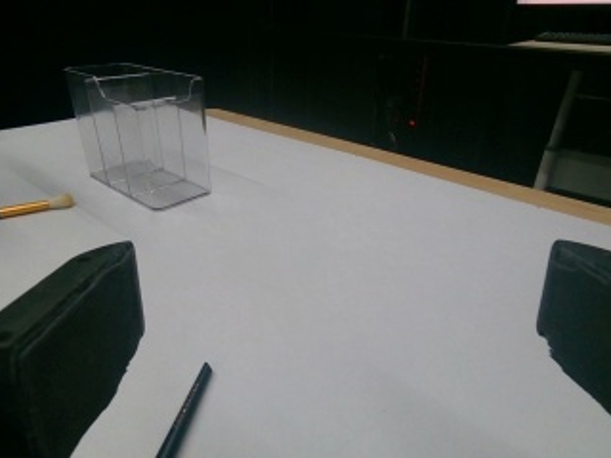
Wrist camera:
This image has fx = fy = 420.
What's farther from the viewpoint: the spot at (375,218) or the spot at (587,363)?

spot at (375,218)

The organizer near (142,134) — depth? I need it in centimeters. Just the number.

31.4

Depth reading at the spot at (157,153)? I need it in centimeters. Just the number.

32.9

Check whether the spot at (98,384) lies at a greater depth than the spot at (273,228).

no

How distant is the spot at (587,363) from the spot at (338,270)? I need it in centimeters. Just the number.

19.9

